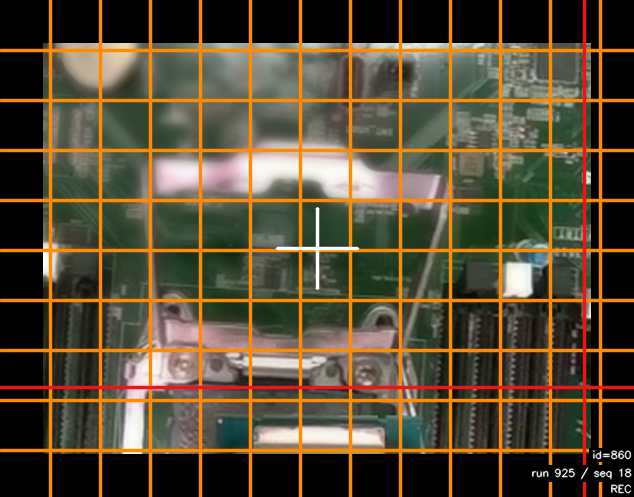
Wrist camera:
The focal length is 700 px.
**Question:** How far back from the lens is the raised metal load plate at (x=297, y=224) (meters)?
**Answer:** 0.188

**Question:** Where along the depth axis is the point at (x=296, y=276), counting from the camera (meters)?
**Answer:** 0.188

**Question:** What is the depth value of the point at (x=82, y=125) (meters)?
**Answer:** 0.181

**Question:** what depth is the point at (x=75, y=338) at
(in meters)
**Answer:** 0.179

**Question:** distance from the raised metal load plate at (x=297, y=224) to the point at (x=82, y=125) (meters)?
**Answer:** 0.063

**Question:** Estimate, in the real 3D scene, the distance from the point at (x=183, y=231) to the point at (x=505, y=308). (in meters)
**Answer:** 0.086

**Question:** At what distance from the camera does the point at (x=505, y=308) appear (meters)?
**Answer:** 0.181

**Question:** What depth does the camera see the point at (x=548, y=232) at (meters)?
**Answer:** 0.195

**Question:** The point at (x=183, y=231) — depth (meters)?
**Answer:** 0.184

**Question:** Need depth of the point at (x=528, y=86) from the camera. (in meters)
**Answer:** 0.194

